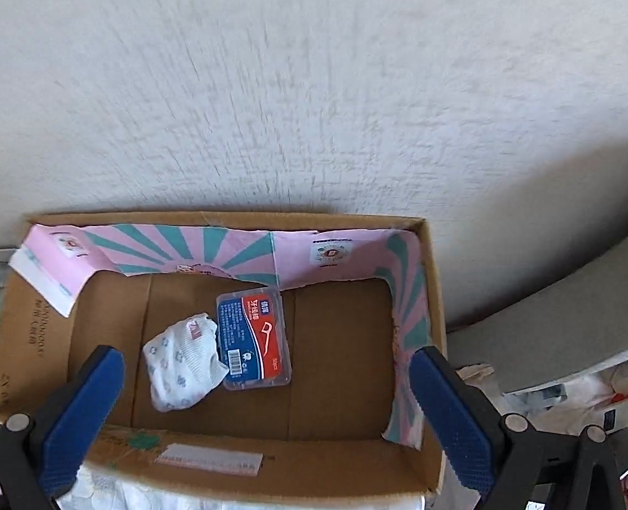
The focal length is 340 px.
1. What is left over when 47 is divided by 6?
The remainder is 5, because 6 times 7 is 42 and 47 minus 42 is 5.
2. Of the two, the surface at x=184, y=346 and the surface at x=94, y=222, which is closest to the camera?
surface at x=94, y=222
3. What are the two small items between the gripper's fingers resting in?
An open cardboard box
4. What's the depth to the rolled white patterned cloth at x=182, y=368? Answer in cm. Just the number.
23.2
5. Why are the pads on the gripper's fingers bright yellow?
They aren't yellow; the pads on the gripper's fingers are blue.
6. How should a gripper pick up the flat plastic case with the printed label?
Grip it gently by its opposite sides so that the plastic doesn't crack or pop open.
